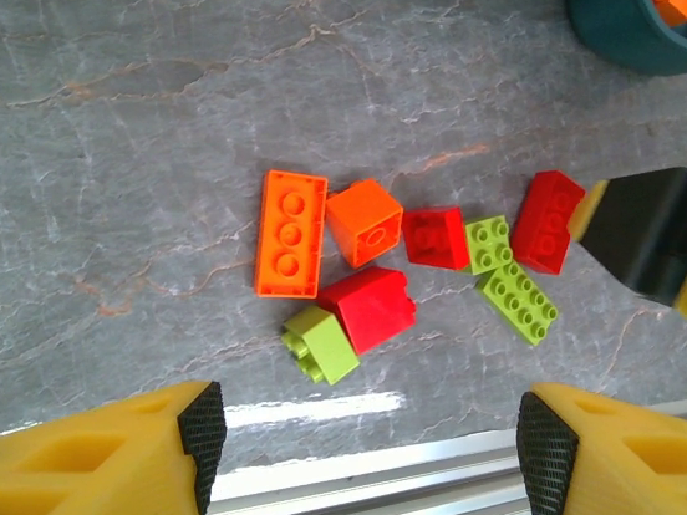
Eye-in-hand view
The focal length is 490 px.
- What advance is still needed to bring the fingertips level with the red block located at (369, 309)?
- 13.9 cm
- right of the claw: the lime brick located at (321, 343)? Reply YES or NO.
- NO
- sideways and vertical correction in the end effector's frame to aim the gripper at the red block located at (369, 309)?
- 0.1 cm to the left / 7.7 cm down
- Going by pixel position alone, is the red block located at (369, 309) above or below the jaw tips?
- above
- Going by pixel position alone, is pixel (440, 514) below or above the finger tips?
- below
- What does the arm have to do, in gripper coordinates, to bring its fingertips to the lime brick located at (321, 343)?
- 2.4 cm to the left / 8.6 cm down / 12.2 cm forward
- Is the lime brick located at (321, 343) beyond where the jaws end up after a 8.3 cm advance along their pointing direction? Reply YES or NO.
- YES
